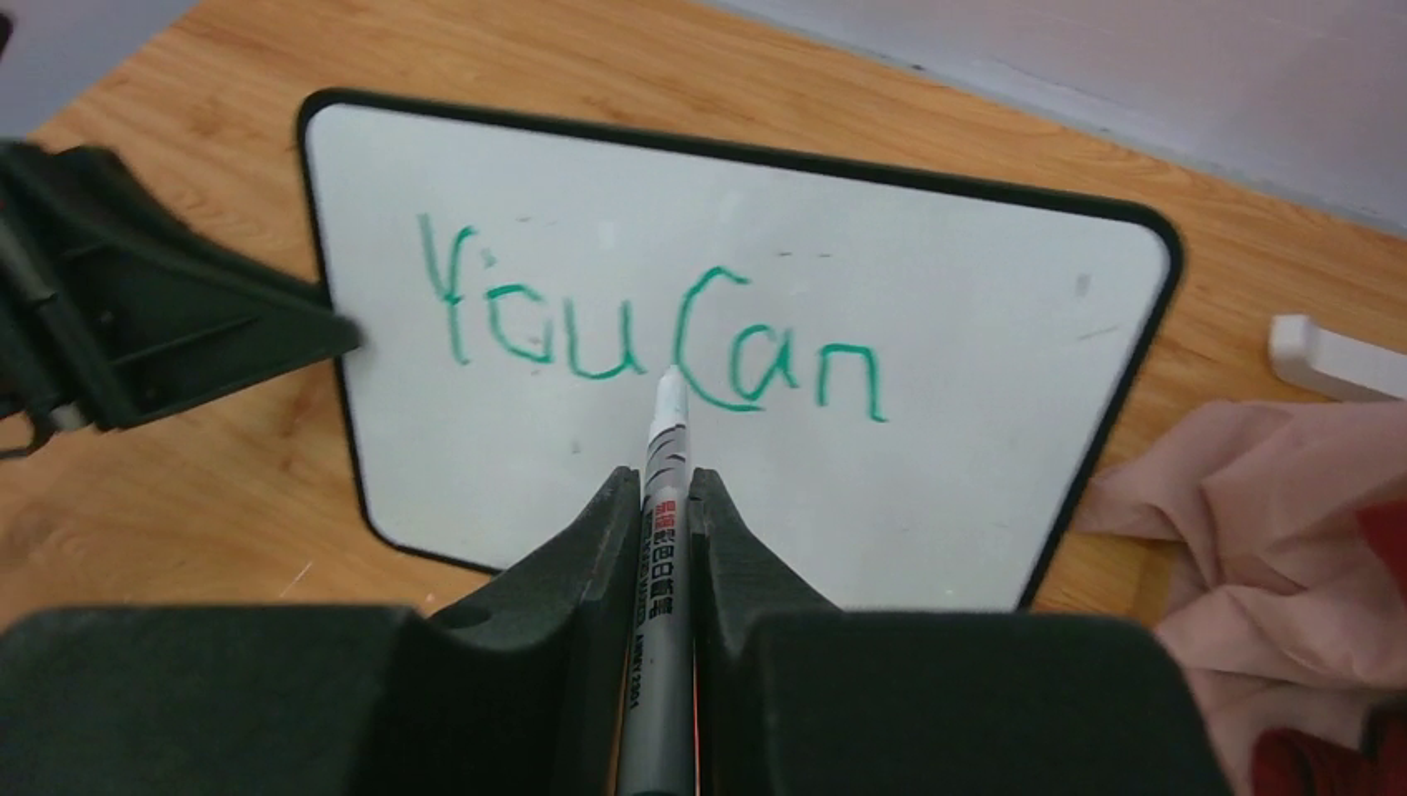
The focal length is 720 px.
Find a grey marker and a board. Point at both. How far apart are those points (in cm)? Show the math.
Grey marker: pixel (661, 556), depth ≈ 11.3 cm
Board: pixel (981, 299), depth ≈ 22.5 cm
Difference in the image plane ≈ 11.1 cm
Depth difference = 22.5 - 11.3 = 11.2 cm
Distance = √(difference in the image plane² + depth difference²) = √(11.1² + 11.2²) = 15.8 cm
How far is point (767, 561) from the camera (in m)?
0.096
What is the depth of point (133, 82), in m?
0.525
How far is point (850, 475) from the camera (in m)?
0.267
